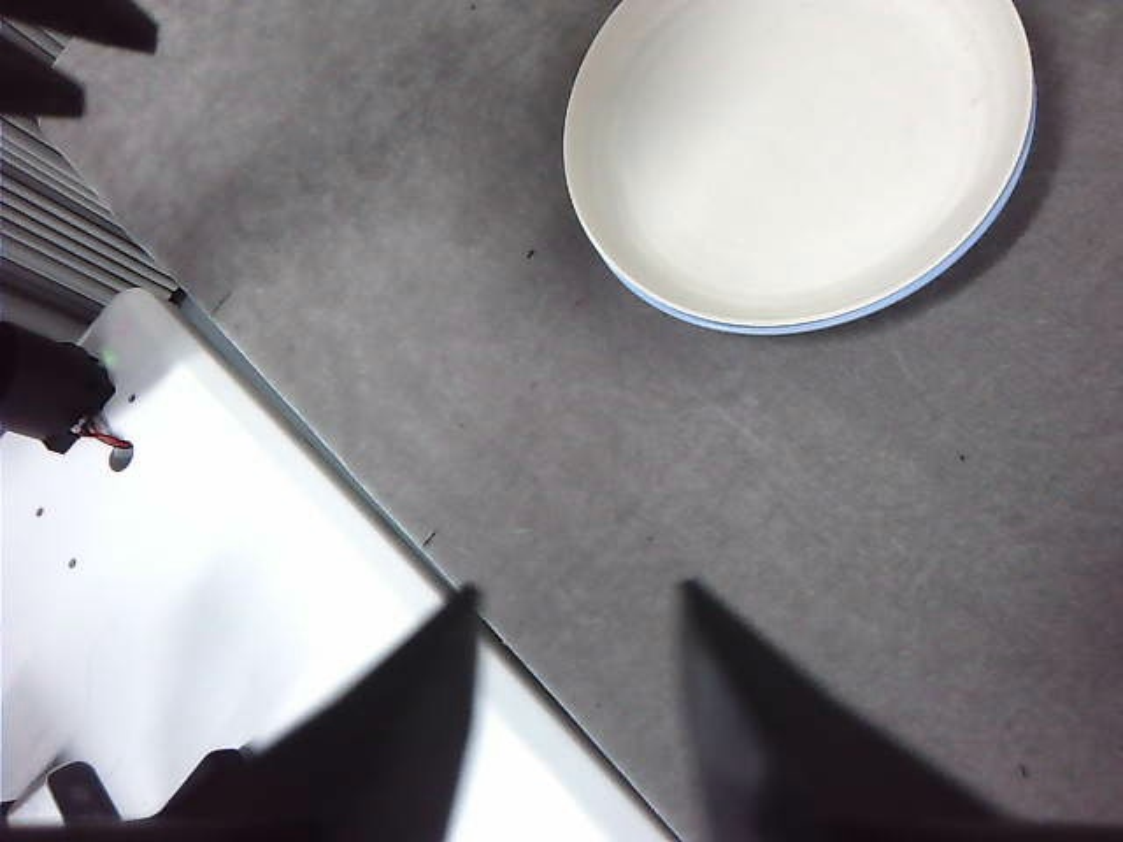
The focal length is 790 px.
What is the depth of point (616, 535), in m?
0.360
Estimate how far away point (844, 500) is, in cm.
32.8
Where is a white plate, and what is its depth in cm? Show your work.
Position in the image: (781, 162)
Edges: (565, 166), (1022, 166)
Size in pixels = 1022 - 565 = 457 px
Real size ≈ 19.9 cm
Depth = focal length * real size / size in pixels = 790 * 19.9 / 457 = 34.4 cm
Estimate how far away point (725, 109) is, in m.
0.395
